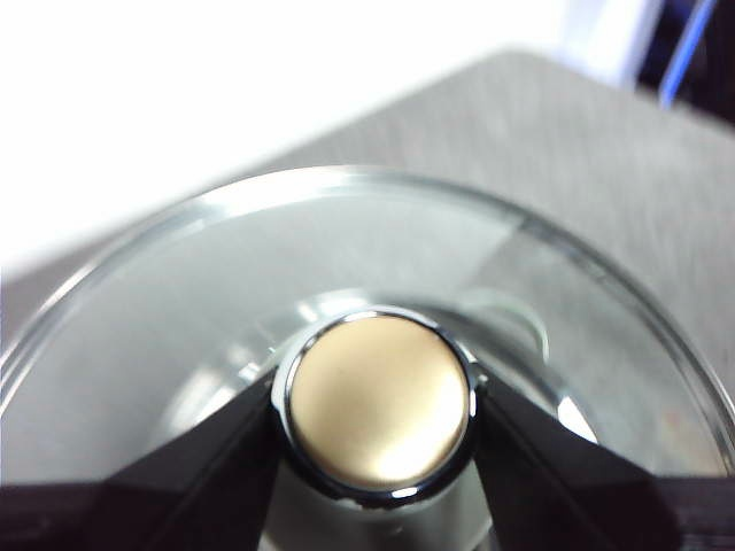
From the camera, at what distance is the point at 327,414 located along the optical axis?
0.098 m

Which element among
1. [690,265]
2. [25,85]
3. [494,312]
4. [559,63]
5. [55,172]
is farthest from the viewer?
[559,63]

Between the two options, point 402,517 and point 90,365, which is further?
point 90,365

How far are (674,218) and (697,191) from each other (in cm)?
7.1

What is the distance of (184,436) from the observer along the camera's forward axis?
0.094m

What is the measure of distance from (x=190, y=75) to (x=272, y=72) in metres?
0.105

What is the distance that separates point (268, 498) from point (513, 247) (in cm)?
15.0

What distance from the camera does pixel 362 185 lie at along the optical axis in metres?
0.216

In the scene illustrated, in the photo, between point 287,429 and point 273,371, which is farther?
point 273,371

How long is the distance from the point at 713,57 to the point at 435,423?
158.2 cm

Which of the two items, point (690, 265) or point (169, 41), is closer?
point (169, 41)

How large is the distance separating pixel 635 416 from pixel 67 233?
1.871 ft

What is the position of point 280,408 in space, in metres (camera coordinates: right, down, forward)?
(-0.018, 0.025, 0.099)

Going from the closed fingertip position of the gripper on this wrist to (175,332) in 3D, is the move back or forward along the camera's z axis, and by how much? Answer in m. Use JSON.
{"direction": "forward", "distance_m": 0.072}

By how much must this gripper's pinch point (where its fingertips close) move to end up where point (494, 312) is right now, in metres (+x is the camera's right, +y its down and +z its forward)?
(0.052, -0.011, 0.097)

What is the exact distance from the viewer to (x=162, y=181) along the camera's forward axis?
600 mm

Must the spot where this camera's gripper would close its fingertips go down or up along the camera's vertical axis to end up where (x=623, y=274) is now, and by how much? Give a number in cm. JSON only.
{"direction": "up", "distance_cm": 2.7}

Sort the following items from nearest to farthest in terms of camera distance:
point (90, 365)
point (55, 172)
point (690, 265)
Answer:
1. point (90, 365)
2. point (55, 172)
3. point (690, 265)

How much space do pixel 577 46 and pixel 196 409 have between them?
1.178m

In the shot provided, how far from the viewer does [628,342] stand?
191 millimetres

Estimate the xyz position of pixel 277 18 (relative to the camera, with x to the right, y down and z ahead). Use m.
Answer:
(-0.109, -0.284, 0.579)

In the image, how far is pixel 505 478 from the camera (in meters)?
0.100

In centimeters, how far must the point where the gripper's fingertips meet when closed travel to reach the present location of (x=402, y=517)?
3.3

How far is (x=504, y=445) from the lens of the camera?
9.8 cm

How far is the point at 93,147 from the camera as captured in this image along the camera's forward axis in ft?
1.722

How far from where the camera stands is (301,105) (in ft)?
2.222

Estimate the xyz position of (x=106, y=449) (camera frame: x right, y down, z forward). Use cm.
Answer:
(-9.6, 6.2, 18.7)
